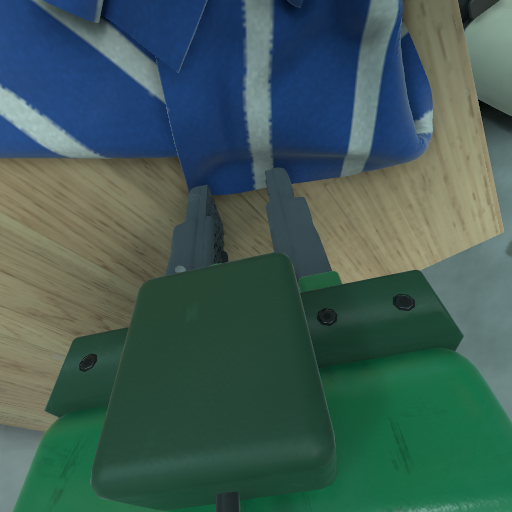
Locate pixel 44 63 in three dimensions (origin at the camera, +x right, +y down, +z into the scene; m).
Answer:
(-0.088, -0.080, 0.121)

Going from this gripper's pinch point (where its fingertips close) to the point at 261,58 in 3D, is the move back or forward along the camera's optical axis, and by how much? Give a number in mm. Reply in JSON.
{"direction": "back", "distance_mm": 37}

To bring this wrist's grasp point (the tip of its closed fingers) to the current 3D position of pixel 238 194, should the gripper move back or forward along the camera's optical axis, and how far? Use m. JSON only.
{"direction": "forward", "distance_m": 0.019}

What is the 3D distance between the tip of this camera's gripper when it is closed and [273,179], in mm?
25

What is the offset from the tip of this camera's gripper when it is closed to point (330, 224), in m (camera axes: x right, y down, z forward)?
(0.057, 0.009, 0.041)

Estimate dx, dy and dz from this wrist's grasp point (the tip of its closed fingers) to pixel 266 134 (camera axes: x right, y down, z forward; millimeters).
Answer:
(12, -28, -17)

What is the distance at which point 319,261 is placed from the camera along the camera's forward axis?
3.71 inches

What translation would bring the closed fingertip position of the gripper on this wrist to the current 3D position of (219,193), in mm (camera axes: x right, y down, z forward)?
(-14, -6, 13)

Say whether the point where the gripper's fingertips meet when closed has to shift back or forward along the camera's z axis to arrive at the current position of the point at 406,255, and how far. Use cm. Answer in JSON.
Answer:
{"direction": "forward", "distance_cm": 6.7}

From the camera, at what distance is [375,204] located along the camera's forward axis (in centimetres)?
18.7

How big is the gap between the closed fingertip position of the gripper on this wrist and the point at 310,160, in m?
0.042

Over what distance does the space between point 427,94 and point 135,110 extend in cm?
13.7

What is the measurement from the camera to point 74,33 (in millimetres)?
116

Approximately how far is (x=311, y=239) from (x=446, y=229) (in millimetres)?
156

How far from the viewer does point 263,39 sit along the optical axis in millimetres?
115

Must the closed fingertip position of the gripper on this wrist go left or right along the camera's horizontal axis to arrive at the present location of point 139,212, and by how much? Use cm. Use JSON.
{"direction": "left", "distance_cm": 6.4}

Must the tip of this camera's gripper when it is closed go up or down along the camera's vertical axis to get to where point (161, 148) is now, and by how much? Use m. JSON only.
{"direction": "up", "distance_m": 0.022}

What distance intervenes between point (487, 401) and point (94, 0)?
14.9cm

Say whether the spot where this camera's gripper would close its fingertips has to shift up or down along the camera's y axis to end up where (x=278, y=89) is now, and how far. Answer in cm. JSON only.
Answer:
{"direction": "up", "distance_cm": 4.3}

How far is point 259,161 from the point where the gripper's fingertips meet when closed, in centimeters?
2.3
